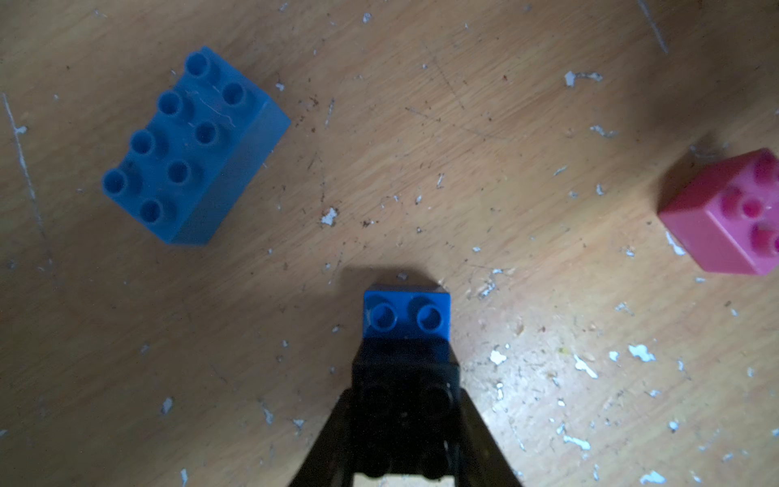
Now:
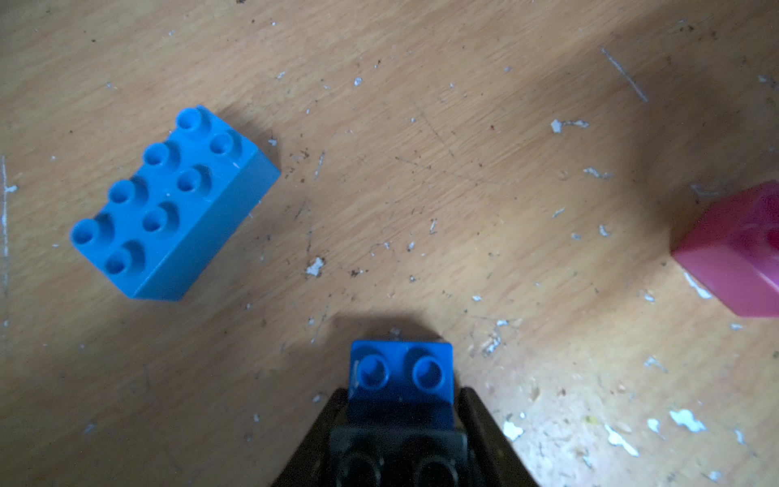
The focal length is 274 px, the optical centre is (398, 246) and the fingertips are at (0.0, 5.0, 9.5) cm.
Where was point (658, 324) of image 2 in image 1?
[633, 275]
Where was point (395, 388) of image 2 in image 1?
[402, 329]
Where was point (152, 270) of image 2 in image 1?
[183, 219]
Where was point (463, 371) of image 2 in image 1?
[460, 311]
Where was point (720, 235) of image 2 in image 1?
[705, 199]
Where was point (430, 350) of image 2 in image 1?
[431, 299]
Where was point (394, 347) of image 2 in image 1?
[401, 296]
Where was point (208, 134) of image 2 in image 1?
[218, 82]
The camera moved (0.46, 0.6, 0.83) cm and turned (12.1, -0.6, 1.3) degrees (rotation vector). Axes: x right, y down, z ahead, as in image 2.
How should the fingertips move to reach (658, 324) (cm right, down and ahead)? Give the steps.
Same point in image 1: (633, 275)
Lens distortion: small
Corrected for the turn = (633, 275) rotated by (-12.1, 0.6, -1.3) degrees = (650, 331)
Parallax in x = 650 - 658 = -8 px, too small to triangulate
Depth by eye ≈ 10.0 cm
Right of the camera ≈ 9.5 cm
Down from the camera ≈ 2.6 cm
From the fingertips = (right, down, depth) - fingertips = (9.5, 2.6, 10.0) - (0.0, 5.0, 9.5) = (9.5, -2.4, 0.5) cm
Would the fingertips close on that exact spot? no
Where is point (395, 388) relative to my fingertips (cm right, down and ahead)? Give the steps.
Same point in image 1: (402, 329)
Lens distortion: small
Corrected for the turn = (402, 329) rotated by (-12.1, 0.6, -1.3) degrees = (408, 397)
Parallax in x = 408 - 395 = 13 px
Pixels from centre = 408 - 398 = 10 px
Depth = (focal length · move right - pixels from centre · move ahead) / parallax = (274 · 0.46 - 10 · 0.83) / 13 = (126.04 - 8.3) / 13 = 117.74 / 13 = 9.1 cm
Right of the camera ≈ -0.1 cm
Down from the camera ≈ 4.4 cm
From the fingertips = (right, down, depth) - fingertips = (-0.1, 4.4, 9.1) - (0.0, 5.0, 9.5) = (-0.1, -0.6, -0.4) cm
Would the fingertips close on that exact spot? yes
